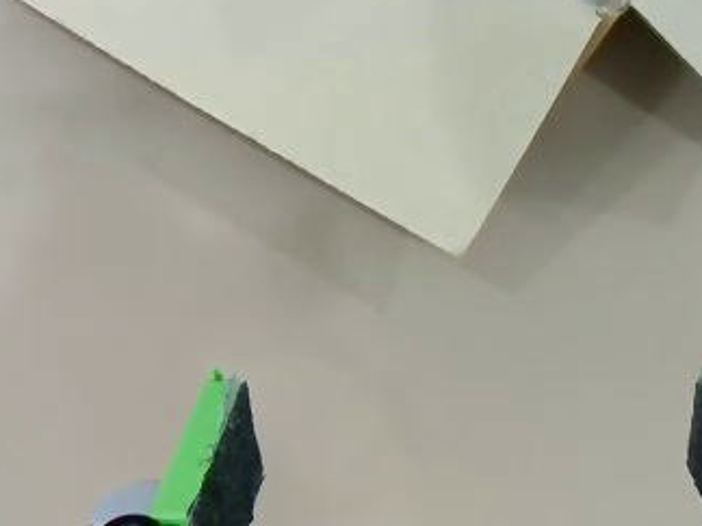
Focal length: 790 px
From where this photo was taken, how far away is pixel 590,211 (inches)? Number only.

16.0

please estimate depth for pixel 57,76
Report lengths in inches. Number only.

16.7

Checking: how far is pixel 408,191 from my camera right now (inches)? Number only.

13.9

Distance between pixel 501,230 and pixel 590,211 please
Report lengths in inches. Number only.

2.0

